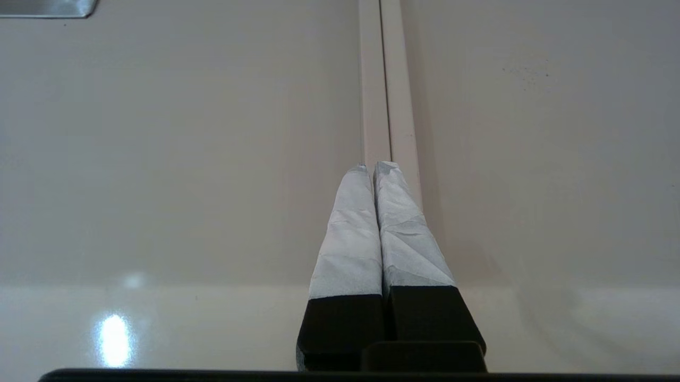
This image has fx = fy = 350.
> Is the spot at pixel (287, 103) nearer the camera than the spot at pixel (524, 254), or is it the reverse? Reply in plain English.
Checking the spot at pixel (287, 103) against the spot at pixel (524, 254), the one with less depth is the spot at pixel (524, 254).
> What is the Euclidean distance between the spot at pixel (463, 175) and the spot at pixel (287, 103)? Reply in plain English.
The direct distance between the spot at pixel (463, 175) and the spot at pixel (287, 103) works out to 3.7 inches.
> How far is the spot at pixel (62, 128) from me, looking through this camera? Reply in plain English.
The z-distance from the camera to the spot at pixel (62, 128) is 6.9 inches.
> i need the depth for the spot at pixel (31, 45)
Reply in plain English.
The camera depth at the spot at pixel (31, 45) is 7.6 inches.
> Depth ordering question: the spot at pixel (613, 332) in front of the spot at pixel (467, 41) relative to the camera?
Yes.
